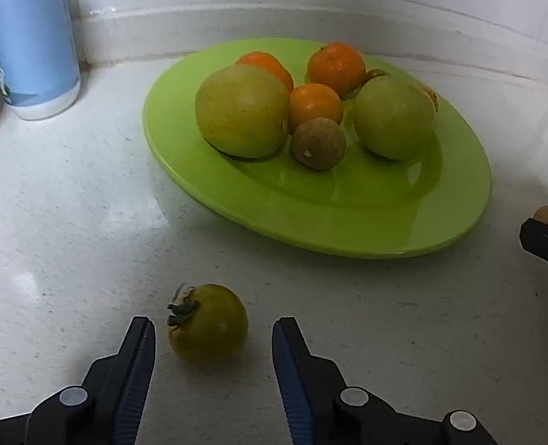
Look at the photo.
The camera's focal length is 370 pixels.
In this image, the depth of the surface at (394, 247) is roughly 157 millimetres.
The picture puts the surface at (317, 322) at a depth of 150 millimetres.
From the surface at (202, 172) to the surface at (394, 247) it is 93 millimetres.
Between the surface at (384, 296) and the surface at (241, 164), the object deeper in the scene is the surface at (241, 164).
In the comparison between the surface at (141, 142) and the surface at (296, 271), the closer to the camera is the surface at (296, 271).
